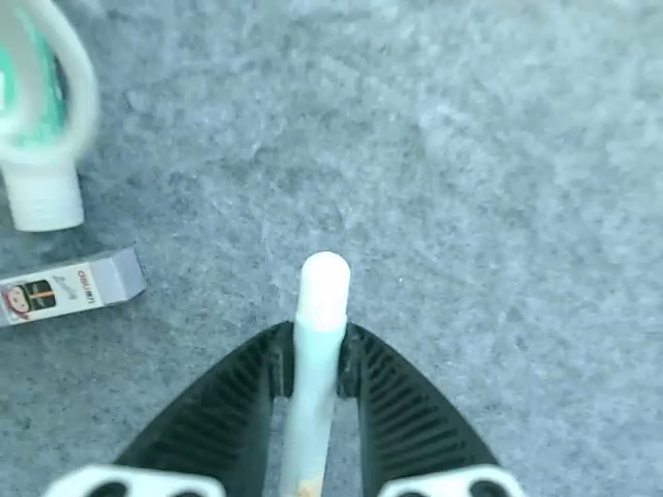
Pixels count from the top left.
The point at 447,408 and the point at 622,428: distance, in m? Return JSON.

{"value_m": 0.124}

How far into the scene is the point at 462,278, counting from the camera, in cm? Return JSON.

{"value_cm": 16.5}

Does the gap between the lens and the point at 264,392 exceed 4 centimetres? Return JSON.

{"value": true}

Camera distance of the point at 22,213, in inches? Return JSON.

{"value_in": 5.8}

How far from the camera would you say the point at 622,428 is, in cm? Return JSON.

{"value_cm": 17.8}

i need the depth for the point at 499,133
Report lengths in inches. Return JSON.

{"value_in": 6.0}

